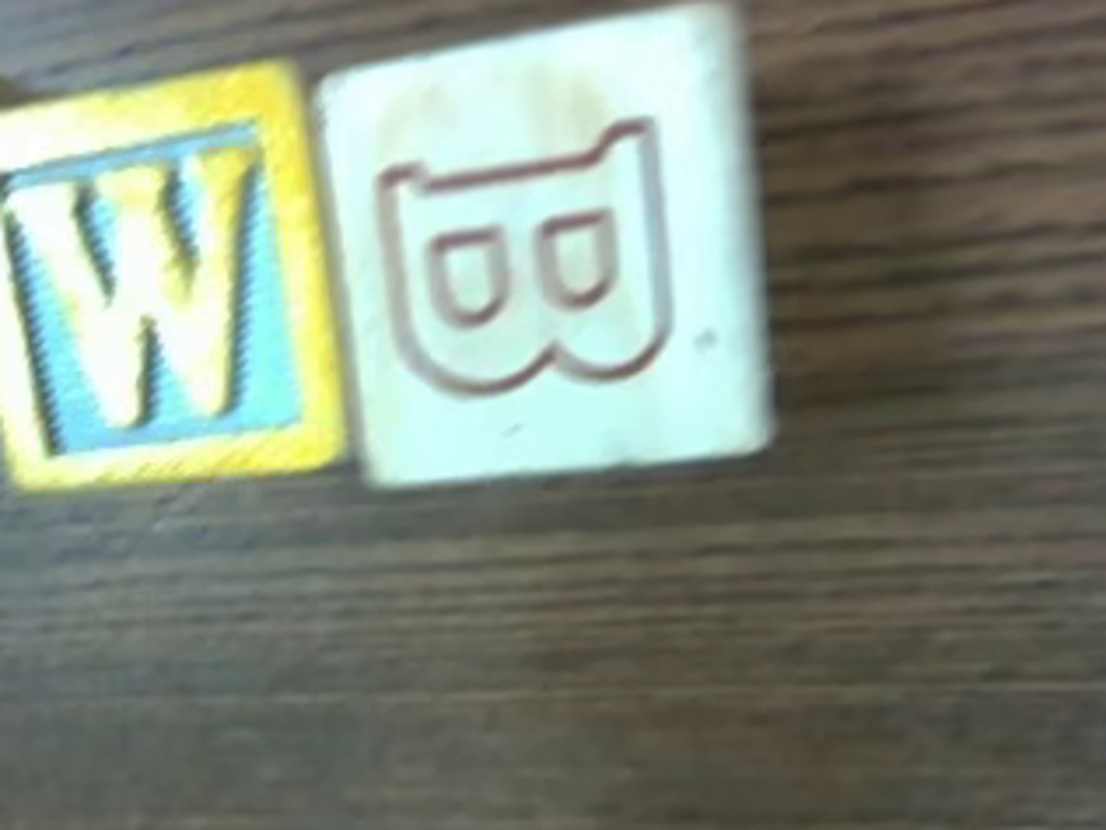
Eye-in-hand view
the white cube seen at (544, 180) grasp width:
0.029 m
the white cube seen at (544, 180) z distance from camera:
0.077 m
